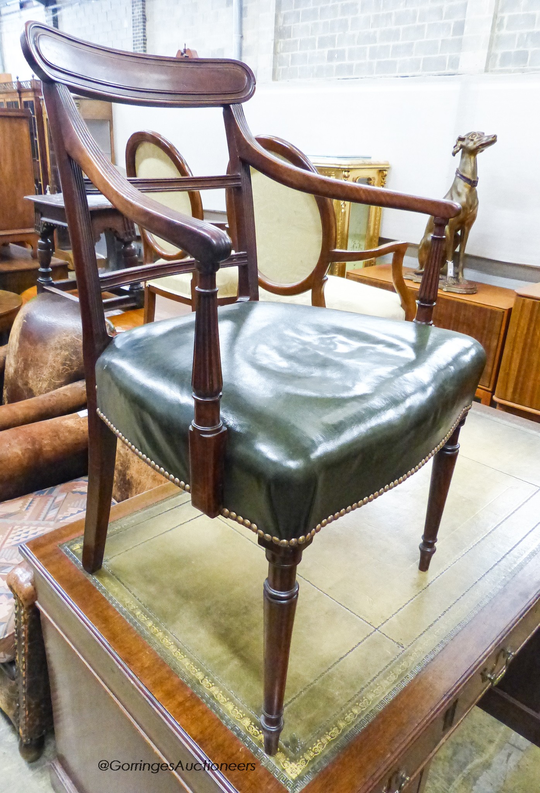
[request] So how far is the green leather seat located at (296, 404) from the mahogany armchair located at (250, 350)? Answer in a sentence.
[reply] It comes to 0.20m.
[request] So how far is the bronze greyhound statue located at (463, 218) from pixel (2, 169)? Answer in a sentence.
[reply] It comes to 2.50m.
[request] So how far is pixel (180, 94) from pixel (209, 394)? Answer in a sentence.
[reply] It comes to 0.66m.
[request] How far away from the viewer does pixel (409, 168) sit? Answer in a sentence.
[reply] I'd estimate 3.81m.
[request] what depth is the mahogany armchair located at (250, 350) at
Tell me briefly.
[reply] Approximately 1.19m.
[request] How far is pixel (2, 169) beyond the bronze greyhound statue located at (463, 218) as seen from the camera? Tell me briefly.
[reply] 1.01m farther.
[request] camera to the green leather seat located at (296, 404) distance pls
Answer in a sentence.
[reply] The depth is 1.01m.
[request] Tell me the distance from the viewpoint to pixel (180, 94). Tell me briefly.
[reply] Close to 1.35m.
